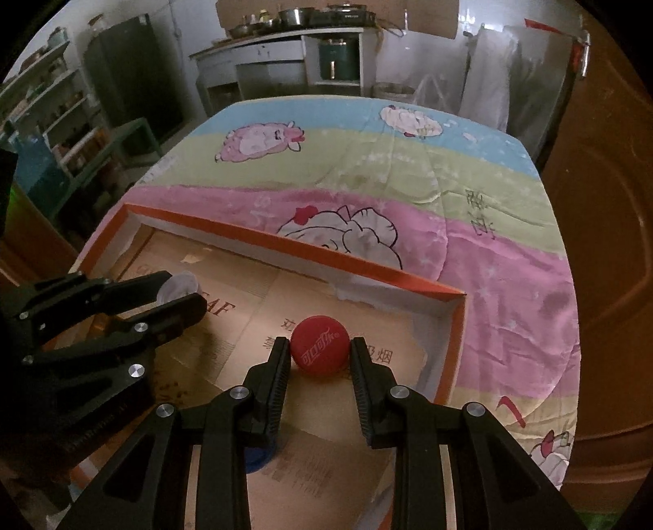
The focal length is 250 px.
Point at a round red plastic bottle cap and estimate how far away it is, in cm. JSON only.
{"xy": [320, 345], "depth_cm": 11.3}
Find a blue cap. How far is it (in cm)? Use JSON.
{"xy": [257, 457], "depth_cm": 9.4}
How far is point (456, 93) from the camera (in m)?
1.114
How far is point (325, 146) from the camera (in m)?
0.247
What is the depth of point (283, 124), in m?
0.293
